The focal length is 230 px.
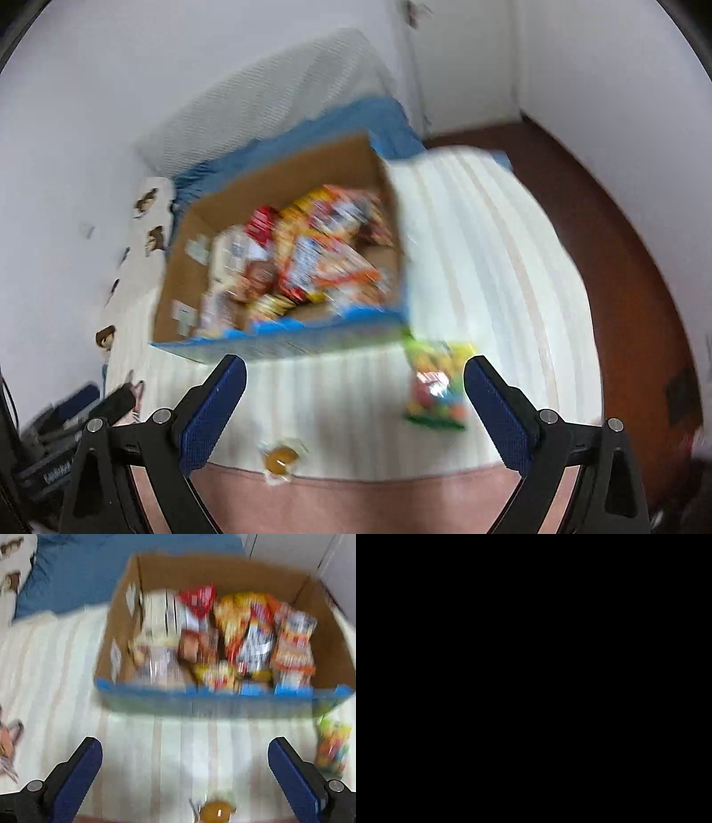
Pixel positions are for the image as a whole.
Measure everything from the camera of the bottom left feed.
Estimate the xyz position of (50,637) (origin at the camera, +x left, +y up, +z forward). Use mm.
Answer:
(224, 70, 346)

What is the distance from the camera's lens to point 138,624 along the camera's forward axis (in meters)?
0.386

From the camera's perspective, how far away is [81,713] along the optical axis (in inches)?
11.96

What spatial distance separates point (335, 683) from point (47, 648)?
0.465 meters

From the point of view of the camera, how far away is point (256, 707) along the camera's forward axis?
0.848 ft

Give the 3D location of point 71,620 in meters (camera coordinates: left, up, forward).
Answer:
(0.199, 0.107, 0.375)

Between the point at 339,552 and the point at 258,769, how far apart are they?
212.3 cm

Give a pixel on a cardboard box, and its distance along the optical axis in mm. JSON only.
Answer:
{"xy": [333, 654], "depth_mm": 283}

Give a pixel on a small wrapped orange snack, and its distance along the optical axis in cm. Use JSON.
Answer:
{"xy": [217, 813], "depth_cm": 24.9}

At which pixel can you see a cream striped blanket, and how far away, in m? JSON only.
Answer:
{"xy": [65, 665], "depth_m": 0.334}

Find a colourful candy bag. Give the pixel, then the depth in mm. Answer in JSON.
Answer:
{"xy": [333, 747], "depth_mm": 273}

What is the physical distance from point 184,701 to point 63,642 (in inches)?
9.48

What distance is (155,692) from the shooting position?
230mm

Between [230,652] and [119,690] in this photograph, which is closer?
[119,690]

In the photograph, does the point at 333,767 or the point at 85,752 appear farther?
the point at 333,767

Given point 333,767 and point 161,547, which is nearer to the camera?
point 333,767

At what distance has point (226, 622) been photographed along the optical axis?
0.355 m

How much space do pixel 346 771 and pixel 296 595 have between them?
1.095 ft

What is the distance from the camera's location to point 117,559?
102.0cm

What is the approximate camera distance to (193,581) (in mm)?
376

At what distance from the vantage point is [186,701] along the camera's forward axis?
9.73 inches
